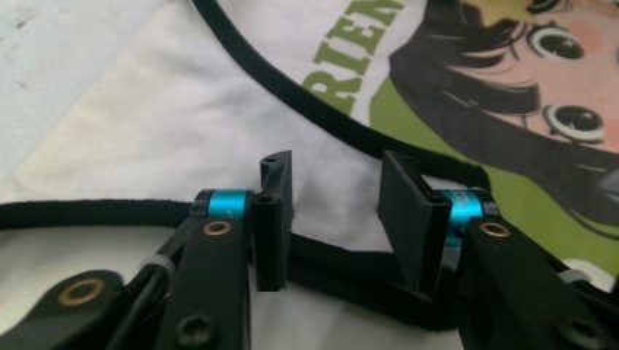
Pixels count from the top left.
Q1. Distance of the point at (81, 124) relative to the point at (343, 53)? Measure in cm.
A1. 11.6

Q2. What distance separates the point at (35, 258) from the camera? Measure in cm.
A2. 10.4

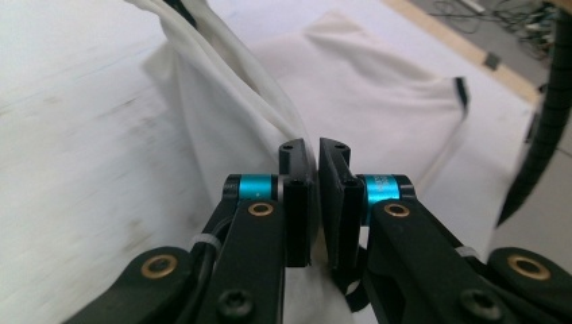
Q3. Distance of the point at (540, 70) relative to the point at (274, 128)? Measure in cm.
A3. 225.3

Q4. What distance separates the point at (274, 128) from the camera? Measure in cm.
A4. 11.0

